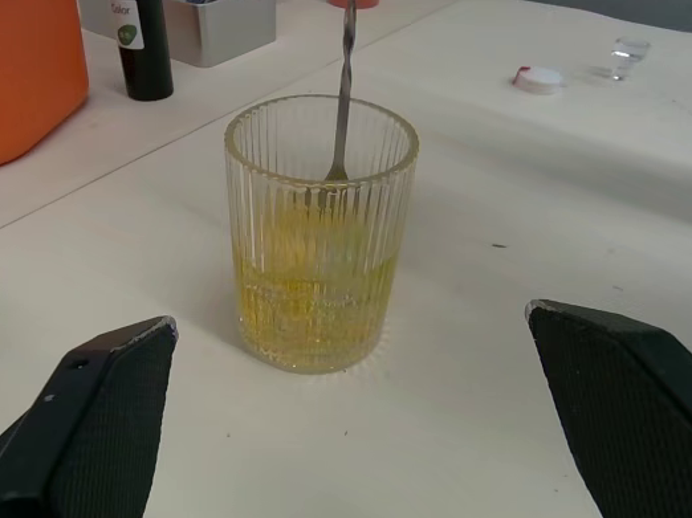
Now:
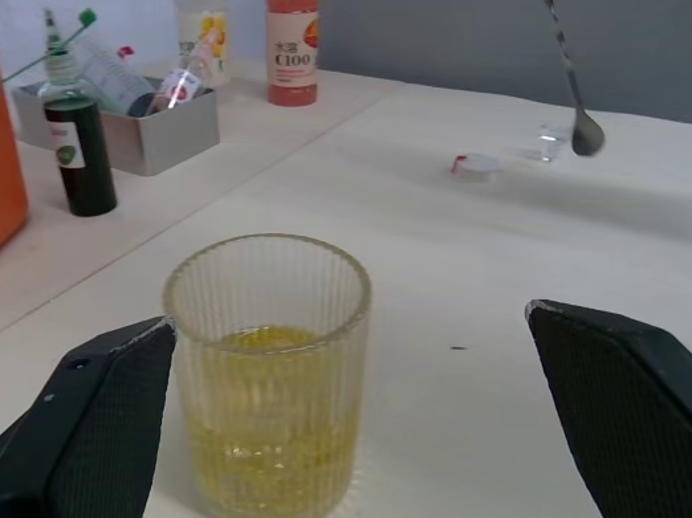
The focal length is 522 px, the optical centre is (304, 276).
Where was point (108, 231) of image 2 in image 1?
[163, 115]
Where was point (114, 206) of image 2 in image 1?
[170, 93]
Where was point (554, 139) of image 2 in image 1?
[628, 55]
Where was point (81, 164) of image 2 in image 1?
[141, 45]
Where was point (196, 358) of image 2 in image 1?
[246, 189]
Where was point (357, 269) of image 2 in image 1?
[407, 130]
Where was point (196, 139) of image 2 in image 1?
[253, 34]
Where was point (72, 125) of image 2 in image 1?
[134, 3]
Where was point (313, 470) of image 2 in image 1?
[344, 317]
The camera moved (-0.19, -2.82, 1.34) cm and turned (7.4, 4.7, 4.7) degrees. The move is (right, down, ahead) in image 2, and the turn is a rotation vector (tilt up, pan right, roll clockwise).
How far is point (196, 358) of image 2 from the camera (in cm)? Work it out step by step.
Same point in image 1: (246, 189)
Lens distortion: small
Without the rotation = (246, 189) rotated by (-7.4, -4.7, -4.7) degrees = (199, 263)
Disparity in y = 263 − 358 = -95 px
Pixels from centre = 263 − 276 = -13 px
Depth = (focal length × move down − pixels from centre × move ahead) / disparity = (522 × (-2.82) − (-13) × 1.34) / (-95) = (-1472.04 − (-17.42)) / (-95) = -1454.62 / (-95) = 15.3 cm
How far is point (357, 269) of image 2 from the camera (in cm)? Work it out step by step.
Same point in image 1: (407, 130)
Lens distortion: small
Without the rotation = (407, 130) rotated by (-7.4, -4.7, -4.7) degrees = (352, 196)
Disparity in y = 196 − 269 = -73 px
Pixels from centre = 196 − 276 = -80 px
Depth = (focal length × move down − pixels from centre × move ahead) / disparity = (522 × (-2.82) − (-80) × 1.34) / (-73) = (-1472.04 − (-107.2)) / (-73) = -1364.84 / (-73) = 18.7 cm
